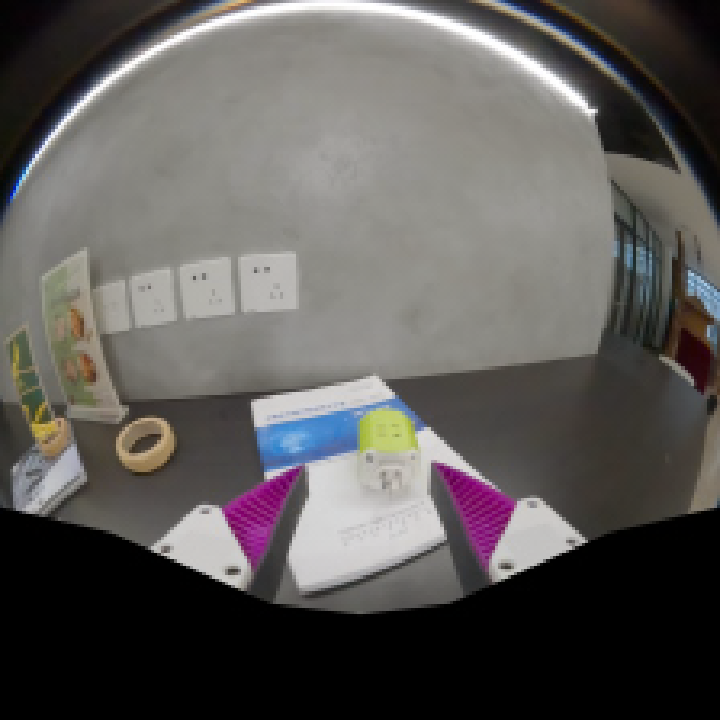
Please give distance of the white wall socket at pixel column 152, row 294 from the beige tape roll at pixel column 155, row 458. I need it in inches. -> 10.5 inches.
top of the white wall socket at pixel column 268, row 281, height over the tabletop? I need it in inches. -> 9.2 inches.
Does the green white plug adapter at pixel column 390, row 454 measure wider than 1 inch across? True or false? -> True.
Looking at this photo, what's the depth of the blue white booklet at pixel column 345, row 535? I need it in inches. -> 8.8 inches.
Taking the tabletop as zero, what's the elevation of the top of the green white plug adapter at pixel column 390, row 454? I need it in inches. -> 3.2 inches.
